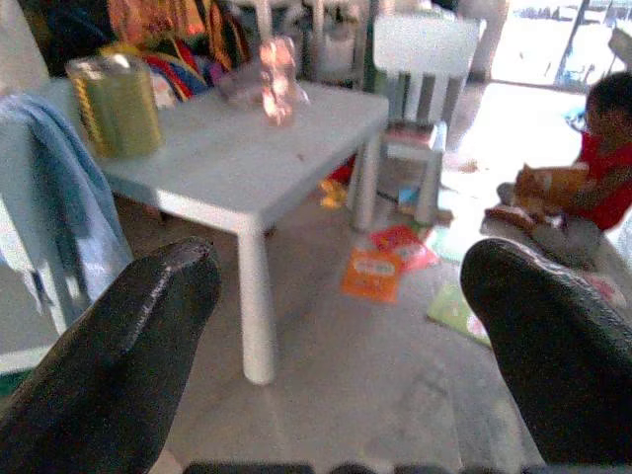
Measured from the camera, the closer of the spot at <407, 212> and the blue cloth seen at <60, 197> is the blue cloth seen at <60, 197>.
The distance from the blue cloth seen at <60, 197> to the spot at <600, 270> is 1.371 metres.
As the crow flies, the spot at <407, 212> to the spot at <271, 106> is 0.660 metres.
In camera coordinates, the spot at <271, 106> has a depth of 0.925 metres.
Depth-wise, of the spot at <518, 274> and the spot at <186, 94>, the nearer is the spot at <518, 274>.
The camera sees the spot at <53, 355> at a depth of 0.061 metres.
